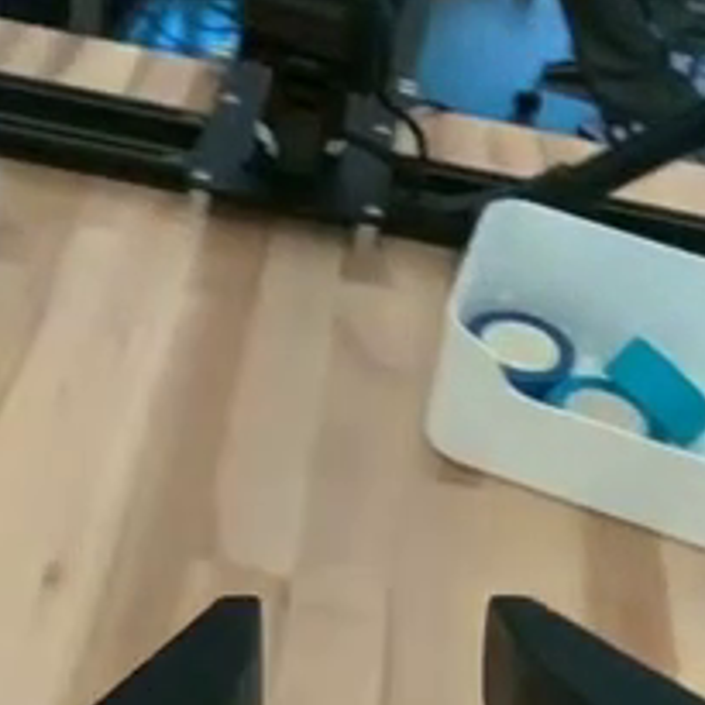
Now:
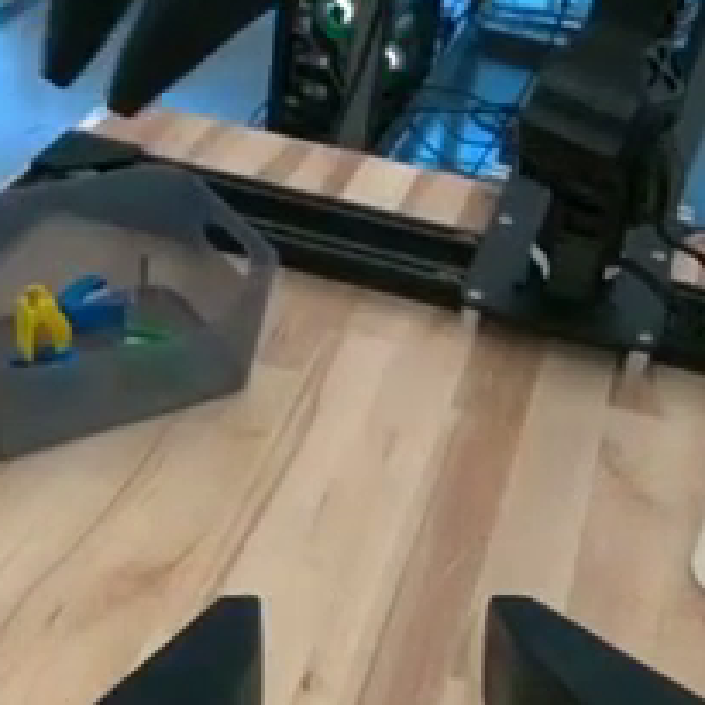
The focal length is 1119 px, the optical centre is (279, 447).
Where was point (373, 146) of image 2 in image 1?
[103, 31]
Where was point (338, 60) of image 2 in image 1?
out of view
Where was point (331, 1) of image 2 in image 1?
out of view
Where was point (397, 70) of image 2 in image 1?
out of view
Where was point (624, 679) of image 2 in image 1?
on the gripper
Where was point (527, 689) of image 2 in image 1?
on the gripper
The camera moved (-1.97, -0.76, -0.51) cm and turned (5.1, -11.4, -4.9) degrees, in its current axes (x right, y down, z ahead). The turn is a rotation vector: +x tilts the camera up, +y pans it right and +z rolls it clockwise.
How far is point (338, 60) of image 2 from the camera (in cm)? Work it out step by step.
Same point in image 1: out of view, so can't triangulate
Depth by eye ≈ 247.7 cm
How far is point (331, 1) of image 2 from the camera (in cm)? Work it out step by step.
Same point in image 1: out of view, so can't triangulate
Depth by eye ≈ 242.7 cm
